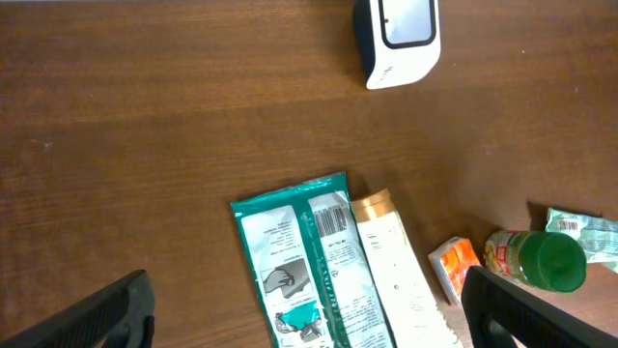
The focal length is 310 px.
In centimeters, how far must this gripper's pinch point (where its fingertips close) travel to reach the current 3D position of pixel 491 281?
5.1

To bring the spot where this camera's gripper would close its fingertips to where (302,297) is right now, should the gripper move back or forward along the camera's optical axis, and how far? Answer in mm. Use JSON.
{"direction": "forward", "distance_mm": 255}

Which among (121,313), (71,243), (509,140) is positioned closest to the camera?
(121,313)

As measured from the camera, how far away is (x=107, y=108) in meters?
0.357

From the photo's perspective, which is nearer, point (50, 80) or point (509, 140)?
point (50, 80)

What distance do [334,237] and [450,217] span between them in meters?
0.170

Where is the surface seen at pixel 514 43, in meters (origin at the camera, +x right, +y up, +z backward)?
(0.324, 0.210, -0.495)

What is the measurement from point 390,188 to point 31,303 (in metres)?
0.414

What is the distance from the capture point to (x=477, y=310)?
8.6 cm

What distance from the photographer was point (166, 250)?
1.134 ft

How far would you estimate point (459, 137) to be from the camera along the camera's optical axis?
1.464ft

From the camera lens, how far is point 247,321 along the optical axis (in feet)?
1.150

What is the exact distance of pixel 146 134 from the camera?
1.184 ft

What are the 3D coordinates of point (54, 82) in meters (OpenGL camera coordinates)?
(-0.289, 0.104, -0.349)

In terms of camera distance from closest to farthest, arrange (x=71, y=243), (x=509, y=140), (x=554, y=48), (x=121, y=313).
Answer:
(x=121, y=313) < (x=71, y=243) < (x=509, y=140) < (x=554, y=48)

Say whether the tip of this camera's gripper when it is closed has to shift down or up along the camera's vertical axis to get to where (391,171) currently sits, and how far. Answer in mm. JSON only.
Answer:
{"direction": "up", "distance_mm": 38}

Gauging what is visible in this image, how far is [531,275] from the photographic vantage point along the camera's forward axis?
1.144 feet

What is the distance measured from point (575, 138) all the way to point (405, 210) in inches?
12.60

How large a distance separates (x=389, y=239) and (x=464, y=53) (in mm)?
316

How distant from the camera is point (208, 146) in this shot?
37.3cm

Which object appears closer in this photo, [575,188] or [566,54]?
[575,188]

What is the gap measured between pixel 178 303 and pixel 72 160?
0.636 ft

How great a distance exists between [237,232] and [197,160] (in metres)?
0.096

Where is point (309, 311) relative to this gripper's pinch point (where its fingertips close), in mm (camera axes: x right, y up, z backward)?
(-1, -119, -253)

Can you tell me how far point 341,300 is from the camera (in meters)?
0.360

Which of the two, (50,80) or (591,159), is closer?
(50,80)

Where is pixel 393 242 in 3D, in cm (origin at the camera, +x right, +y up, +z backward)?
(9.4, -7.7, -35.6)
